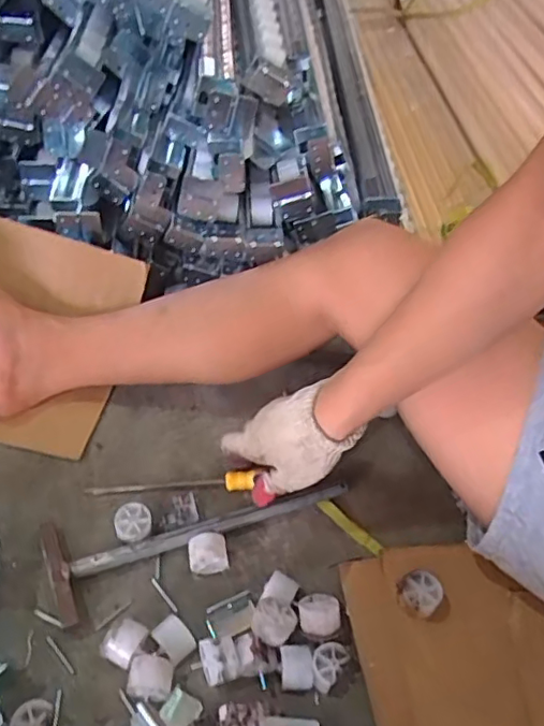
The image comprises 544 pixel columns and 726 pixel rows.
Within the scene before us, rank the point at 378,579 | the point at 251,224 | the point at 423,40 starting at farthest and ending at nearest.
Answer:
1. the point at 423,40
2. the point at 251,224
3. the point at 378,579

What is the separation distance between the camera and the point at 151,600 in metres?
0.552

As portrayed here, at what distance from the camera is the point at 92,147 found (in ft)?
2.221

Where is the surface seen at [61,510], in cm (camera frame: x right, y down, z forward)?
(-20.7, 14.5, 58.6)

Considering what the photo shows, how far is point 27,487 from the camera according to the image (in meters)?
0.590

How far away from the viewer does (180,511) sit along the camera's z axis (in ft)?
1.913

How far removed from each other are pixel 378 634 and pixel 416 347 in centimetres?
26.5

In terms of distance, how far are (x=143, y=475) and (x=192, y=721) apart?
9.18 inches

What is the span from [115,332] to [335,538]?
0.307 m

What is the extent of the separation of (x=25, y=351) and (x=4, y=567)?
21.6 centimetres

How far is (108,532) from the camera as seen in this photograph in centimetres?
58.9

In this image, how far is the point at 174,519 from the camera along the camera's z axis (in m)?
0.581

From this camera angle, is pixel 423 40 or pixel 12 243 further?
pixel 423 40

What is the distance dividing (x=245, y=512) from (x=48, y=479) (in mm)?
199

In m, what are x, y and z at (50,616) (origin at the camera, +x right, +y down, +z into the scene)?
(-0.191, 0.218, 0.513)

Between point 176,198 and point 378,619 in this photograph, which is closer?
point 378,619

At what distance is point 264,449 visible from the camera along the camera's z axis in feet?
1.841

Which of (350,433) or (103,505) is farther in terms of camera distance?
(103,505)

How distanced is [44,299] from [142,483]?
0.241 m

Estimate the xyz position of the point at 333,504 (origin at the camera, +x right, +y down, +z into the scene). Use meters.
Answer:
(0.060, 0.144, 0.629)

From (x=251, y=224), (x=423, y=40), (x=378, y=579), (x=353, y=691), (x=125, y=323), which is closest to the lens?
(x=353, y=691)

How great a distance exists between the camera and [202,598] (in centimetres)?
55.0

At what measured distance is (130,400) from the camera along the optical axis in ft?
2.261
